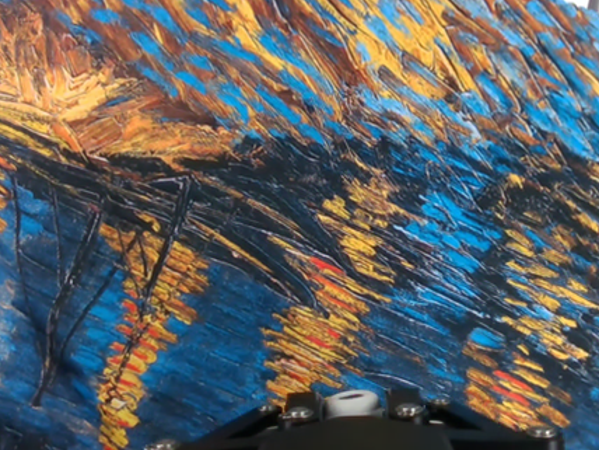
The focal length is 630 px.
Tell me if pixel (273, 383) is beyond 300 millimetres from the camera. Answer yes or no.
Yes

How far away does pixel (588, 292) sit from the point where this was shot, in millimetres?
429 millimetres

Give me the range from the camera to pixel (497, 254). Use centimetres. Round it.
44 centimetres

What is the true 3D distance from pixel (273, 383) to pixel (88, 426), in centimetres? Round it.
13 centimetres

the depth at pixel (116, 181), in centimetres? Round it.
46 centimetres

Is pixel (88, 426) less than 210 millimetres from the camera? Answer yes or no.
No

